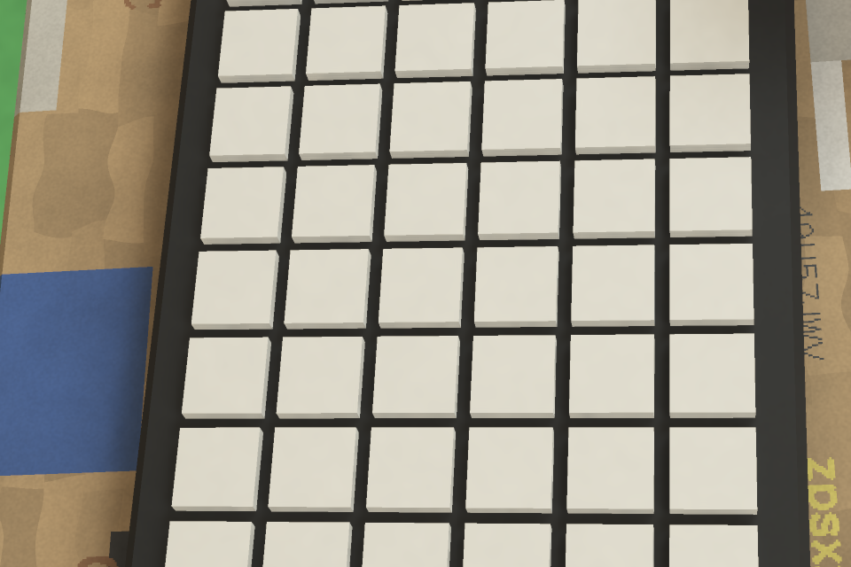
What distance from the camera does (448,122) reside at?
403 millimetres

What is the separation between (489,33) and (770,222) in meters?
0.07

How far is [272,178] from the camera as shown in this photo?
40.3 cm

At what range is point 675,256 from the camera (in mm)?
383

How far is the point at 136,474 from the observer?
386 millimetres

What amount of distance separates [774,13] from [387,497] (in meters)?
0.13

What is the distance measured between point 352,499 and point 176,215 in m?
0.07

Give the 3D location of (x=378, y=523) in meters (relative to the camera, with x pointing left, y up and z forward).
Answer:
(0.009, -0.045, 0.369)

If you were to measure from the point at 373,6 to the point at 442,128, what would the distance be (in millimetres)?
34

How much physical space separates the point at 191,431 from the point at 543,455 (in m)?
0.07

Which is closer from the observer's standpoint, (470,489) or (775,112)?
(470,489)

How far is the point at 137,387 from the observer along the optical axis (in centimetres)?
40.7

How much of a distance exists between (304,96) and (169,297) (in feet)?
0.17

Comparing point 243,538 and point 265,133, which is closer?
point 243,538

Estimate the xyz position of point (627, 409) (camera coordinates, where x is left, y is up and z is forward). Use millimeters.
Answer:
(-38, -24, 372)

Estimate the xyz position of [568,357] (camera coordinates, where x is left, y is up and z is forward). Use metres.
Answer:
(-0.028, -0.014, 0.381)

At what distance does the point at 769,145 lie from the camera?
1.290 feet

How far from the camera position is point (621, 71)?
15.94 inches

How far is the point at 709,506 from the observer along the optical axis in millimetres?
362

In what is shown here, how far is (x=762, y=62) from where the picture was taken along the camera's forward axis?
1.316 ft
